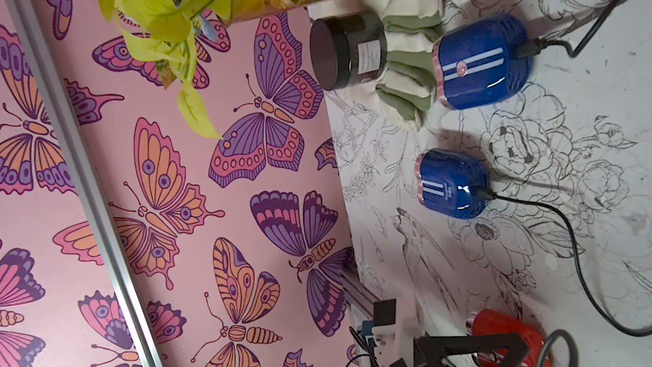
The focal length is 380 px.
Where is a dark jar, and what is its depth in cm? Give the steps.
Location: (348, 45)
Edge pixels: (310, 57), (386, 44)
Size in pixels = √((386 − 310)² + (57 − 44)²) = 77 px
Physical size ≈ 8.2 cm
Distance = focal length × physical size ÷ size in pixels = 380 × 8.2 ÷ 77 = 40.5 cm
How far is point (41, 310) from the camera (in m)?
0.621
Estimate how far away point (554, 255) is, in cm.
28.2
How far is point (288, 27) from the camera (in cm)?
65.8
